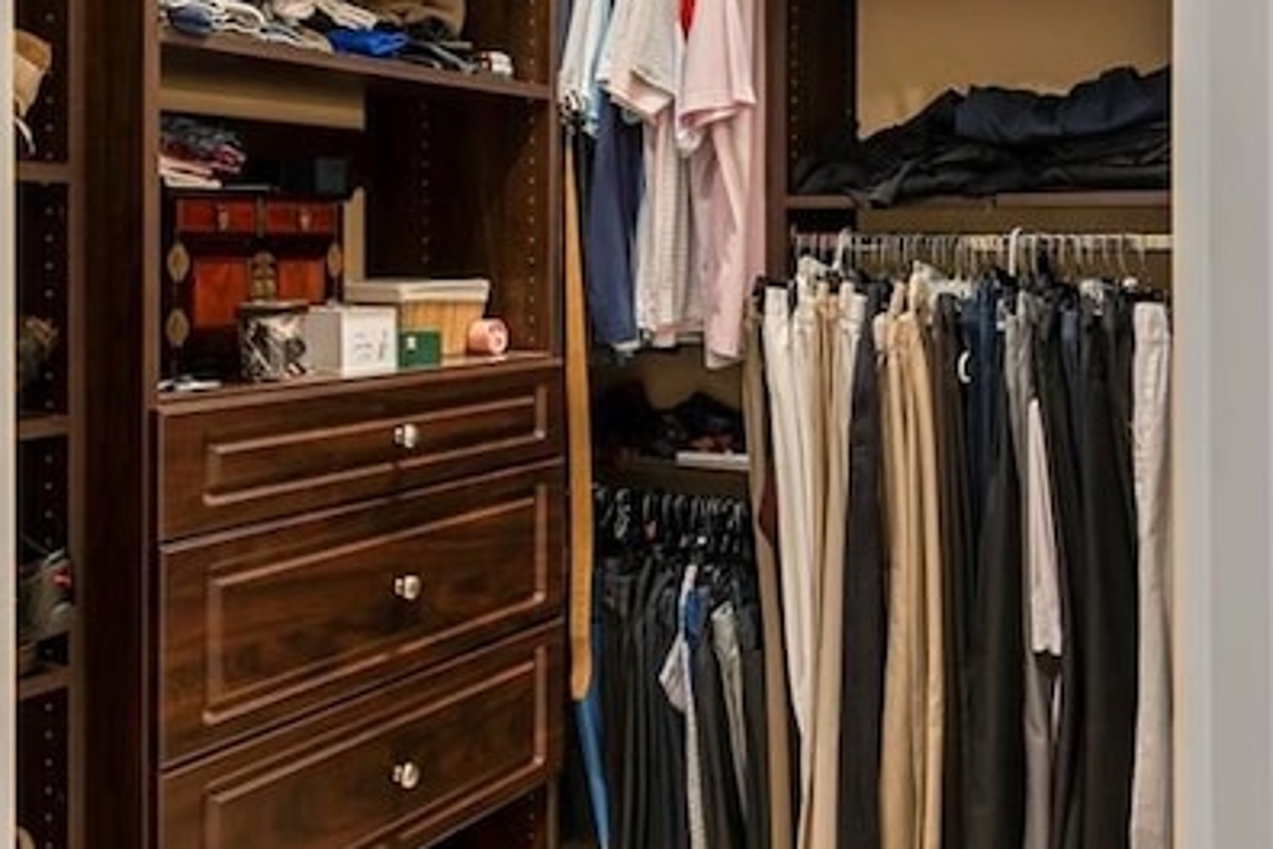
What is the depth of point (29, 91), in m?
1.525
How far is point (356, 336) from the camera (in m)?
1.825
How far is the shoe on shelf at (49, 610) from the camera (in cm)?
150.8
